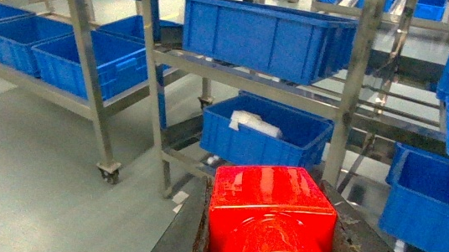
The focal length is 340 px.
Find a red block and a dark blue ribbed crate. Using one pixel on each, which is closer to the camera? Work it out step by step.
Red block: at (271, 245), depth ≈ 6.9 cm
Dark blue ribbed crate: at (263, 35), depth ≈ 93.1 cm
Depths: 6.9 < 93.1
Closer to the camera: red block
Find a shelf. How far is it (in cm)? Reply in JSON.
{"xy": [359, 52], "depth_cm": 73.9}
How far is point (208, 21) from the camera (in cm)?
102.0
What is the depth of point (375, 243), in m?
0.07
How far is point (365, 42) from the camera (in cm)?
72.6
